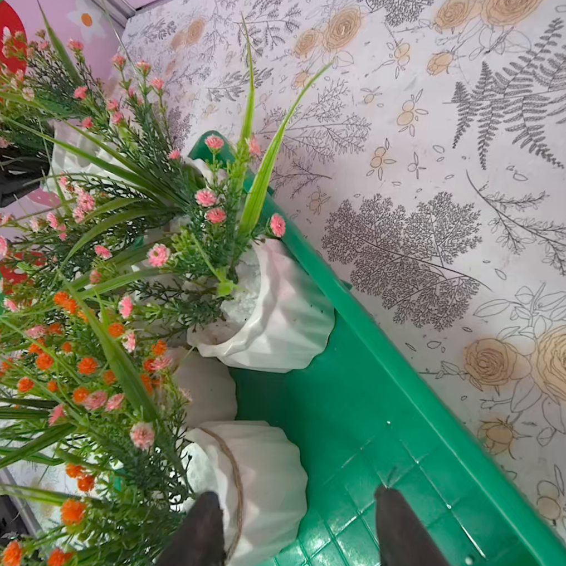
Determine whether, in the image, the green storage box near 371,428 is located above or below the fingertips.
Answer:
Above.
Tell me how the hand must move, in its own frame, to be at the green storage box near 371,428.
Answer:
0.050 m right, then 0.099 m down, then 0.132 m forward.
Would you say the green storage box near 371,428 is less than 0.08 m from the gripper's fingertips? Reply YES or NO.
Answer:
NO.
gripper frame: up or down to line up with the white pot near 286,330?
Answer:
Down.
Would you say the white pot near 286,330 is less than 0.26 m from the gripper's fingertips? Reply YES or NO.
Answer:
YES.
